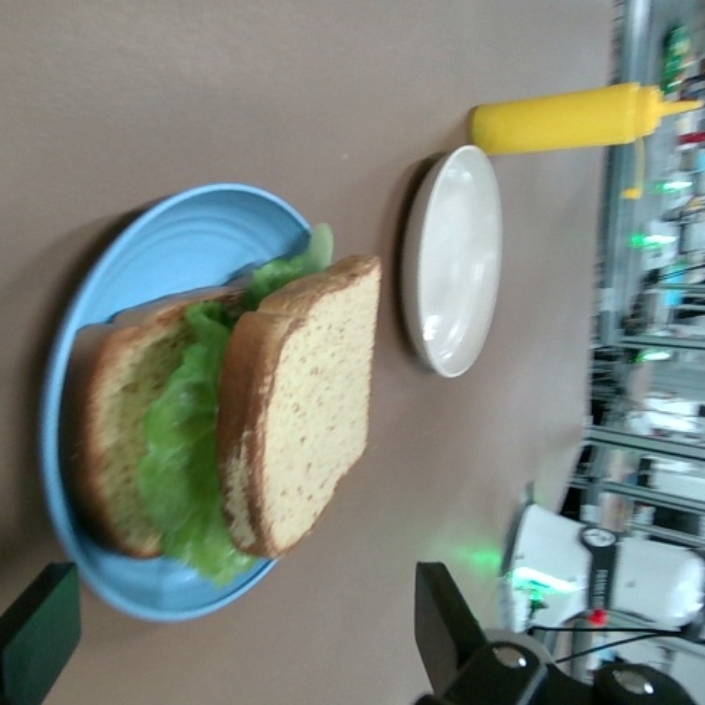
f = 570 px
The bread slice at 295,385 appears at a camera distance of 222 millimetres.
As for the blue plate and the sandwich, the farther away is the blue plate.
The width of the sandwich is 153 millimetres.
